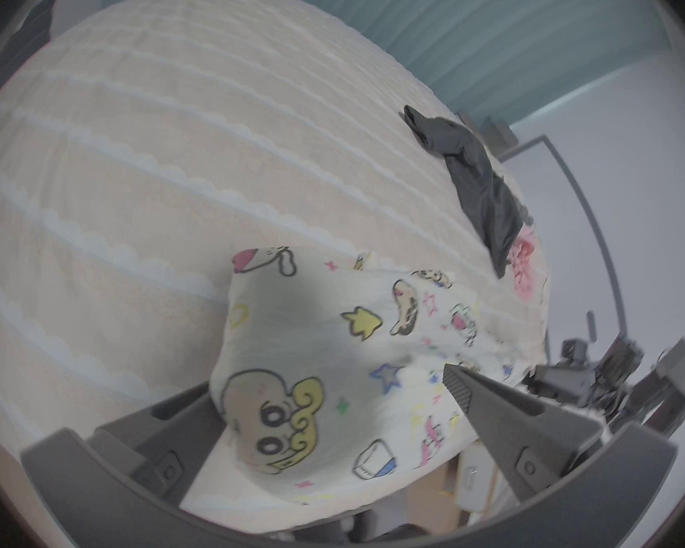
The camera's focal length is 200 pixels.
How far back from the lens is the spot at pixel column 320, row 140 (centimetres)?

I'd estimate 22.7 cm.

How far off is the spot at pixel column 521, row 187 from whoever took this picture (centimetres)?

Depth: 98.6 cm.

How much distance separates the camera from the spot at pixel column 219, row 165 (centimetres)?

It's about 15.1 cm away.

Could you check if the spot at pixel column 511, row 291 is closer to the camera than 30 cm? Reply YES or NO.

NO.

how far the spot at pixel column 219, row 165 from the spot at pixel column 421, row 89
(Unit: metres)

approx 0.999 m

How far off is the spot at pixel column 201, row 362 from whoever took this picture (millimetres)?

Close to 111 mm.

